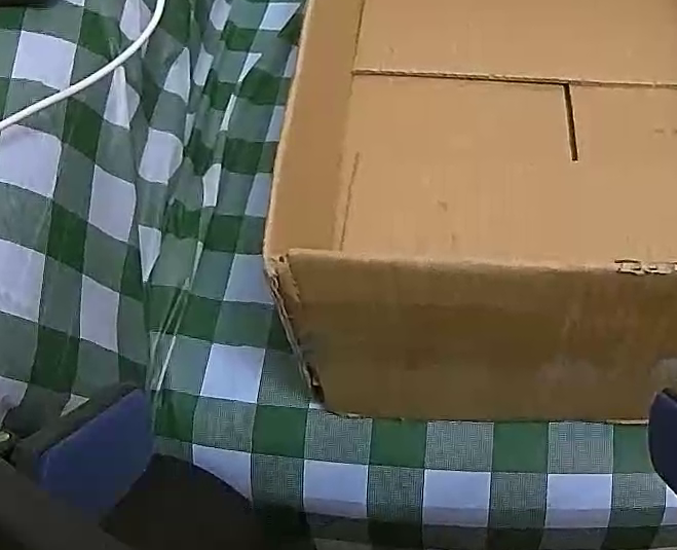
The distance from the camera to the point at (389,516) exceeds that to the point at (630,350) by 0.065 m.
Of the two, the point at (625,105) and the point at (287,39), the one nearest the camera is the point at (625,105).
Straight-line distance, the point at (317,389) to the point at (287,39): 0.280 m.
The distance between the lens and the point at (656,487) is 0.350 m.
